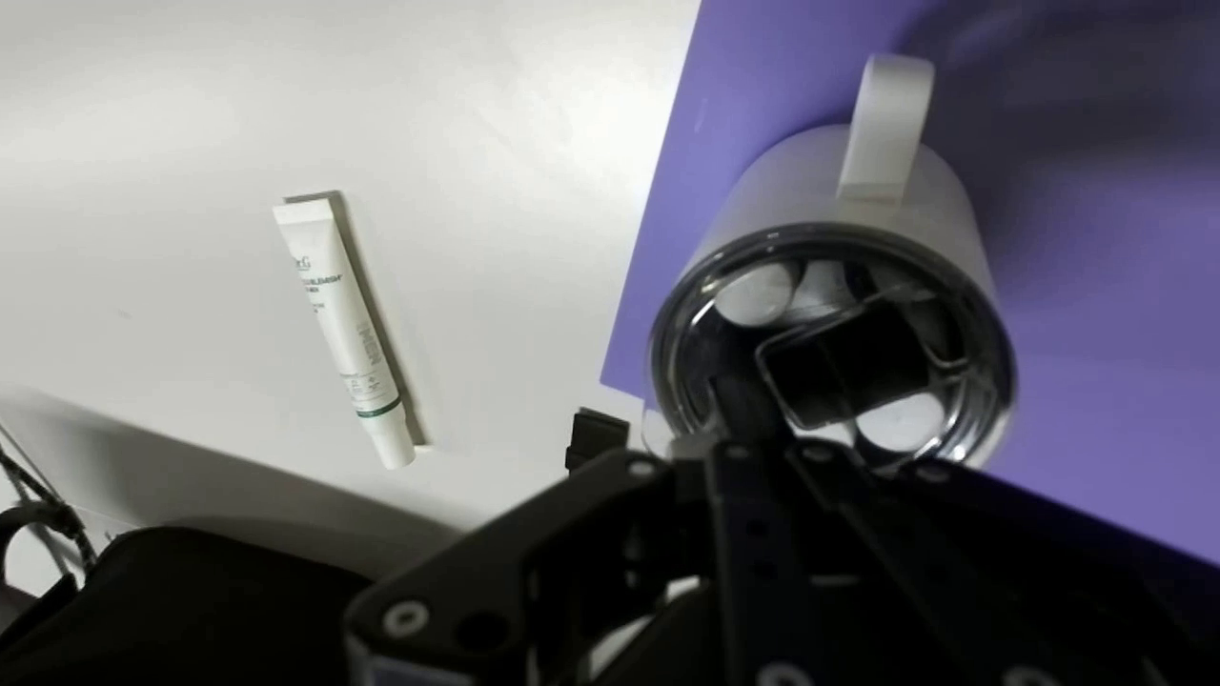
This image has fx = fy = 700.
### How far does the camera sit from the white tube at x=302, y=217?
31.9 centimetres

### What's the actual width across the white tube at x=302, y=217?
2.3 centimetres

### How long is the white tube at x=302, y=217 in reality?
14.2 centimetres

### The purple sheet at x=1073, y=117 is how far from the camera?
20.9 centimetres

